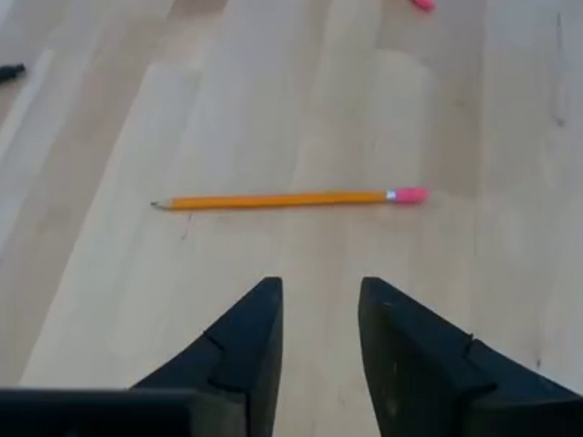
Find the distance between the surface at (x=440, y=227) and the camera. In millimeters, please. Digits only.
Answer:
350
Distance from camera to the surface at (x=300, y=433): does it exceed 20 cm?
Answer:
Yes
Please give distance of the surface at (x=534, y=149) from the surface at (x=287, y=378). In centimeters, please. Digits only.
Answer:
26.7
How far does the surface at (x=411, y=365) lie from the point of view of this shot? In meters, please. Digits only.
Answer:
0.073
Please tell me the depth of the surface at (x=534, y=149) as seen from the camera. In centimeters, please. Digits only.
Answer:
38.2
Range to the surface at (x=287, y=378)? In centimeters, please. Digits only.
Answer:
30.2
